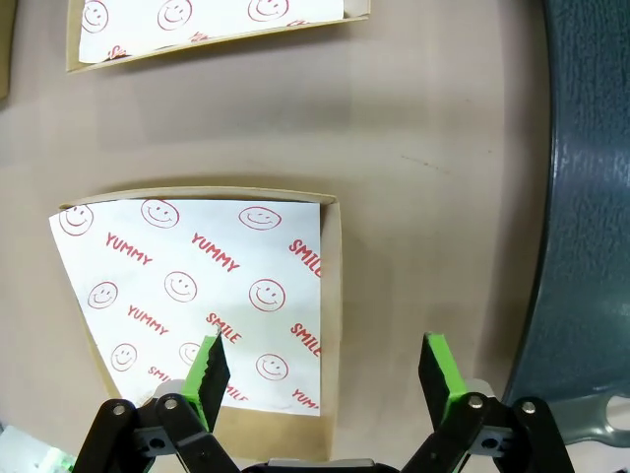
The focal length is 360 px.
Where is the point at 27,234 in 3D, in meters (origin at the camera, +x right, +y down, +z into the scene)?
(-0.192, -0.007, 0.182)

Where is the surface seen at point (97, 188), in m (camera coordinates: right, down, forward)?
(-0.118, -0.030, 0.167)

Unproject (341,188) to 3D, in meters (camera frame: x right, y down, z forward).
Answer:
(0.011, -0.025, 0.156)

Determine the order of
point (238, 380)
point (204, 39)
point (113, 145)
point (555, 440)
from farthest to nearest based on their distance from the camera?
point (238, 380) → point (113, 145) → point (204, 39) → point (555, 440)

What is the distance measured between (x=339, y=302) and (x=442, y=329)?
5.6 cm

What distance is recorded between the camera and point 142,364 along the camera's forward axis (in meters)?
0.18

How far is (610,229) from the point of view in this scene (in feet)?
0.45

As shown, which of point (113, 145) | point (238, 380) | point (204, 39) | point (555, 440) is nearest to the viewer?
point (555, 440)

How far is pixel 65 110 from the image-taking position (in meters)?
0.15

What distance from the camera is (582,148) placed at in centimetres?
13.0

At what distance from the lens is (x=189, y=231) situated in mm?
152

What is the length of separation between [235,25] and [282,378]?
0.591ft

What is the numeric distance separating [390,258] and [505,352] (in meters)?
0.09

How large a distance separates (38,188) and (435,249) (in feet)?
0.75

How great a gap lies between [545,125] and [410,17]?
0.260 feet

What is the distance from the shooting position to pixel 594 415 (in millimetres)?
164

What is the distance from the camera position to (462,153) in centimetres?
14.5

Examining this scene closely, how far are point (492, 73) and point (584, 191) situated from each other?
0.233 ft

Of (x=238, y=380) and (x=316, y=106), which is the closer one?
(x=316, y=106)

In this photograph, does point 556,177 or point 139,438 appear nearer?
point 139,438

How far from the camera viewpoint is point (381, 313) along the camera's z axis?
172 millimetres

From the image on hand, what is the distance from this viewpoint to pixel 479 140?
5.62 inches

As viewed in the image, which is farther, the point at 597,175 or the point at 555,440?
the point at 597,175
